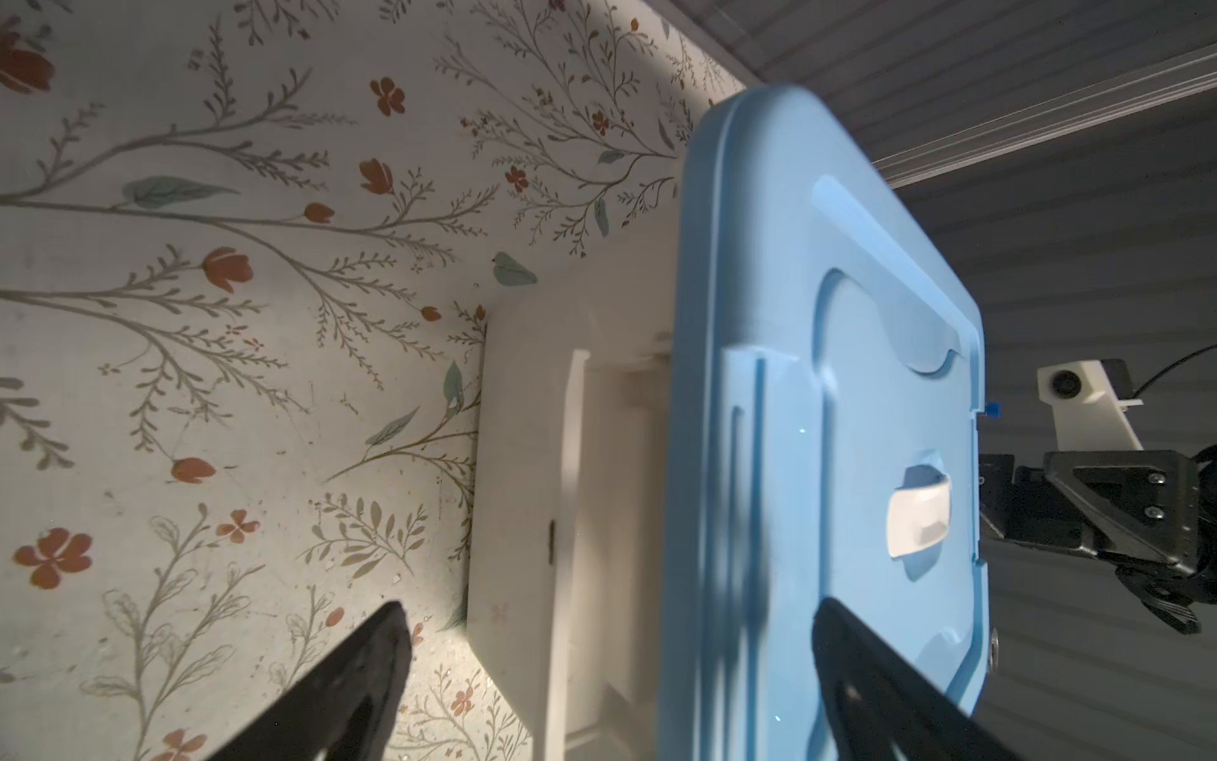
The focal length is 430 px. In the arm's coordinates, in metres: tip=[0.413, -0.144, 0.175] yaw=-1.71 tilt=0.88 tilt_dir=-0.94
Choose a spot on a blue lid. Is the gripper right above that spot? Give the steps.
Blue lid: at (830, 342)
Where the gripper would land: (394, 518)
Offset right in the picture ≈ 0.069 m
Offset up in the picture ≈ 0.065 m
Picture right, in the arm's axes = (cos(yaw), sin(yaw)) = (cos(-1.71), sin(-1.71)) = (-0.139, -0.990)
Picture up, in the arm's axes = (-sin(yaw), cos(yaw)) = (0.990, -0.139)
Move = offset right · picture right + offset up · picture up = 0.069 · (-0.139, -0.990) + 0.065 · (0.990, -0.139) = (0.055, -0.077) m
Goal = tip + move = (0.413, -0.144) + (0.055, -0.077) = (0.468, -0.221) m
Distance to move = √(0.055² + (-0.077)²) = 0.095 m
Lined up (within 0.02 m)? 0.095 ≥ 0.02, so no
